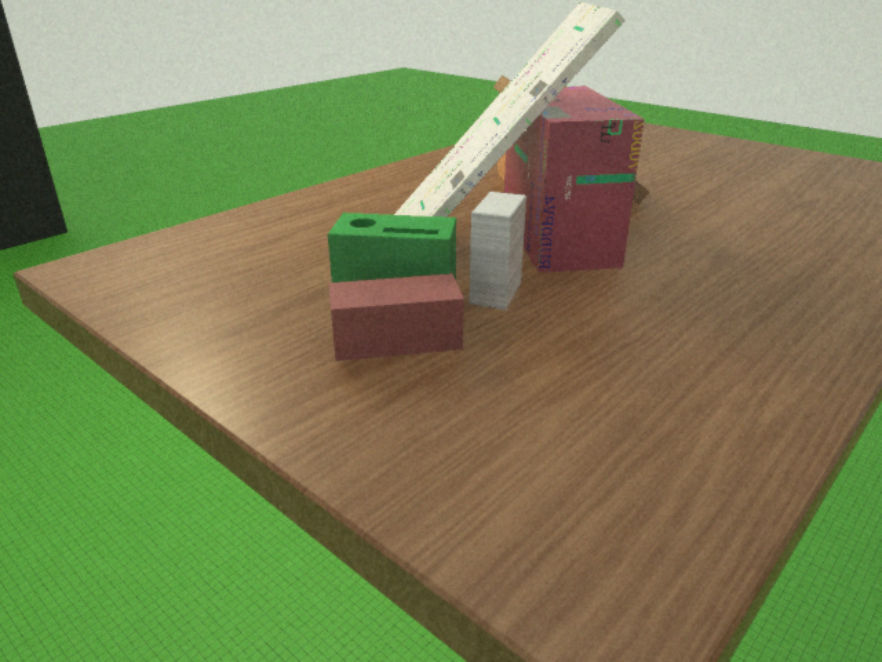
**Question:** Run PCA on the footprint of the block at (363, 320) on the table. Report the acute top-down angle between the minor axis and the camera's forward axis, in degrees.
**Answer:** 10°.

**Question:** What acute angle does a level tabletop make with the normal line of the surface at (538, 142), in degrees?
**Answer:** 0°.

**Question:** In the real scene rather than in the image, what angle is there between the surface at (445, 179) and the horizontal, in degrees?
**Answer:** 48°.

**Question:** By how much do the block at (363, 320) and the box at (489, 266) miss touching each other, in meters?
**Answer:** 0.027 metres.

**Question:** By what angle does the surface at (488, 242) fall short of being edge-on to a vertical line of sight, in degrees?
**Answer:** 0°.

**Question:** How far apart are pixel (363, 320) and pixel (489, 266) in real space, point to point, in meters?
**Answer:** 0.101 metres.

